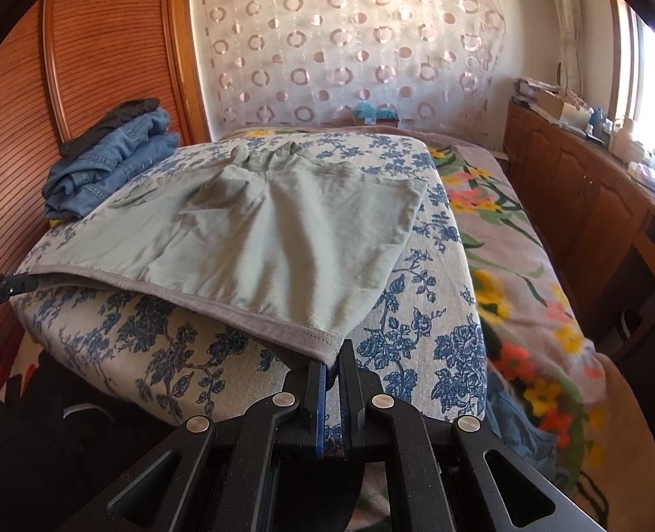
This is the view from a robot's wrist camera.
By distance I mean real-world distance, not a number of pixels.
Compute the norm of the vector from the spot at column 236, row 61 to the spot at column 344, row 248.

My estimate is 2318 millimetres.

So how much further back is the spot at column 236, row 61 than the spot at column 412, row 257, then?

1476 millimetres farther.

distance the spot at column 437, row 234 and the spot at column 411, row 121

It comes to 1974 millimetres.

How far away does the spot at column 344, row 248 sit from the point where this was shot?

Approximately 214 millimetres.

